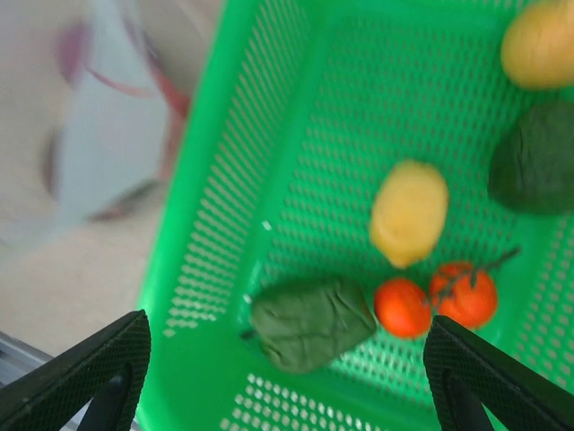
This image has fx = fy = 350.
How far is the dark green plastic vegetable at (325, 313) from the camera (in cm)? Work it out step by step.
Physical span ≈ 7.2 cm
Edges: (261, 341), (362, 298)
Span in the image = √((362 − 261)² + (341 − 298)²) = 110 px
Distance from the camera = focal length × physical span ÷ span in the image = 350 × 7.2 ÷ 110 = 22.9 cm
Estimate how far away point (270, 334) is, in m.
0.225
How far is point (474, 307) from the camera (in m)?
0.221
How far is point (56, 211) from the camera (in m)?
0.342
